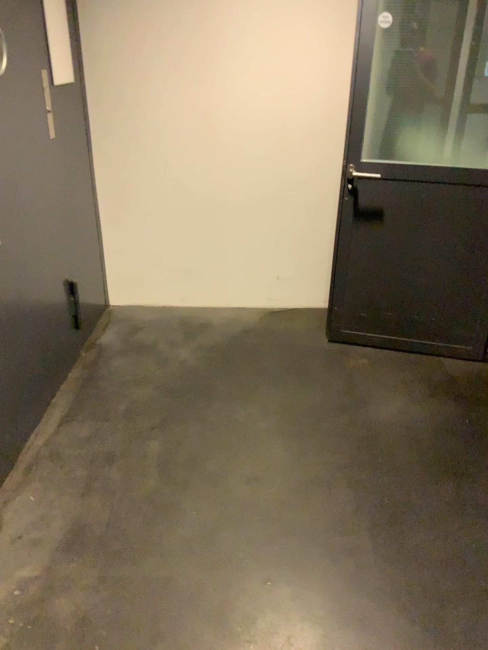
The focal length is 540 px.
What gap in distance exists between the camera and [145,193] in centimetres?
332

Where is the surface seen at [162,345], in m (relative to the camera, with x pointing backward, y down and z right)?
(-3.16, 0.16, -0.47)

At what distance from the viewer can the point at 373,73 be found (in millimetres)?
2545

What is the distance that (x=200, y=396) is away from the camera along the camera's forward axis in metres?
2.70

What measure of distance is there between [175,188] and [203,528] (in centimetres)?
208

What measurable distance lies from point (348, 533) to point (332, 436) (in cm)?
54

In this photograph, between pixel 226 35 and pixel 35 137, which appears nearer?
pixel 35 137

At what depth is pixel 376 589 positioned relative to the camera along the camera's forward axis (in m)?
1.72

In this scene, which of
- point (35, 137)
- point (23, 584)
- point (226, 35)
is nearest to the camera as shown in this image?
point (23, 584)

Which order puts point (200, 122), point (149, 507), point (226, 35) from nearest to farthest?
point (149, 507)
point (226, 35)
point (200, 122)

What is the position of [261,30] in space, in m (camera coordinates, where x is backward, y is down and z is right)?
(-2.92, -1.55, 0.10)

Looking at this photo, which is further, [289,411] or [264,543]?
[289,411]

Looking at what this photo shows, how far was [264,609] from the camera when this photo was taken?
1670mm

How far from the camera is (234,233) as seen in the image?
11.3 feet

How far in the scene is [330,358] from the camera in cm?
303

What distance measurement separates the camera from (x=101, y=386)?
2.77 metres

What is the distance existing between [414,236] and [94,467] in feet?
6.30

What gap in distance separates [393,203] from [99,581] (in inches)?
84.9

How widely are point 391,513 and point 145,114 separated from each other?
2.46m

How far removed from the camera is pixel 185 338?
325 centimetres

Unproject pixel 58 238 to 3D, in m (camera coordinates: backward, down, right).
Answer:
(-2.67, -0.39, -0.91)

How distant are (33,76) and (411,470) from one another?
7.56 feet
